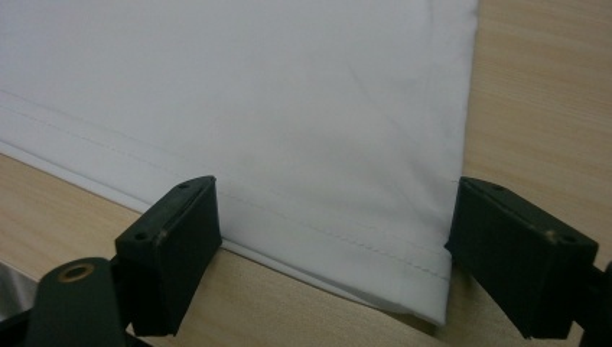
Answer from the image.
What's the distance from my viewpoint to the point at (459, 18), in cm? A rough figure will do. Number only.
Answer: 18
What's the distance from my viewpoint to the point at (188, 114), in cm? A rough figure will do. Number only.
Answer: 15
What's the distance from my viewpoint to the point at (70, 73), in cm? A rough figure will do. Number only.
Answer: 16
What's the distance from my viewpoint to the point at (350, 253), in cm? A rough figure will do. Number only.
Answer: 9
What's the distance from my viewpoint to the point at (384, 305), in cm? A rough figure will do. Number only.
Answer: 10
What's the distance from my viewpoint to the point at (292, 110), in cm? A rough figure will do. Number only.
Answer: 15
